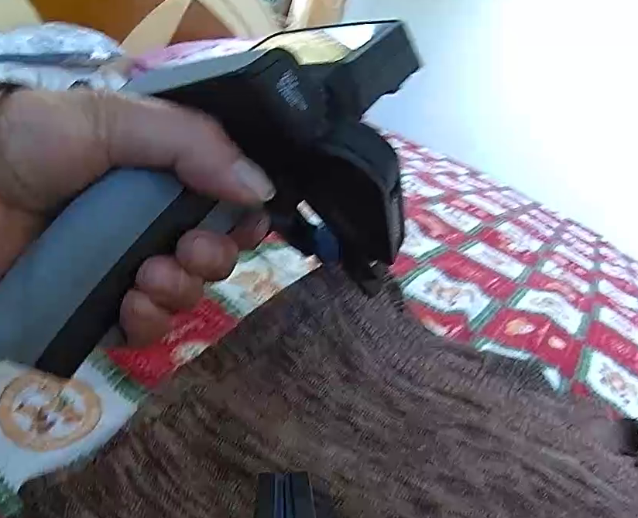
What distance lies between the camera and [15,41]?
674 millimetres

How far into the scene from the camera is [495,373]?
28.3cm

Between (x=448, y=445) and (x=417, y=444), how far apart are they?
1.6 cm

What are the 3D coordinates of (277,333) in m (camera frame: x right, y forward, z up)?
(-0.022, 0.248, -0.039)

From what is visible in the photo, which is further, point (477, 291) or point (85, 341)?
point (477, 291)

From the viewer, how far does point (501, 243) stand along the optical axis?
25.22 inches

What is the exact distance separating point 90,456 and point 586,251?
940mm

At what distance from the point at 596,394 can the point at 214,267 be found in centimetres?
31.8

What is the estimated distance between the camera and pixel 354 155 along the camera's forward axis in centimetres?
16.9

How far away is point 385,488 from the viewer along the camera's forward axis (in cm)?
17.5

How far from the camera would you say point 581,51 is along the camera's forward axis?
5.688ft

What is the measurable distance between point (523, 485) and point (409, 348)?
0.111m

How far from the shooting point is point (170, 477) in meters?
0.161

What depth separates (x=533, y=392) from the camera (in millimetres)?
281

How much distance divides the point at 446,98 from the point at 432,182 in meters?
1.394

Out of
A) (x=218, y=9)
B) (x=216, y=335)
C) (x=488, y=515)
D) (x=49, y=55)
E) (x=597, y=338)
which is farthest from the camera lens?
(x=218, y=9)

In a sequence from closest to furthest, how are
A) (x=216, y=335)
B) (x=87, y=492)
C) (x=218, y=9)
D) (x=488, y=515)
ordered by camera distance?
(x=87, y=492), (x=488, y=515), (x=216, y=335), (x=218, y=9)

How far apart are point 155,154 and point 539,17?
7.332ft

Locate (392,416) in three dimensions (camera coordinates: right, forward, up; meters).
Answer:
(0.037, 0.220, -0.075)

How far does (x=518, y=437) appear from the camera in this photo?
0.716 feet

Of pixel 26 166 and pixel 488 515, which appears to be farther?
pixel 488 515

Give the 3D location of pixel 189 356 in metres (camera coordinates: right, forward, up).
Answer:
(-0.068, 0.239, -0.050)
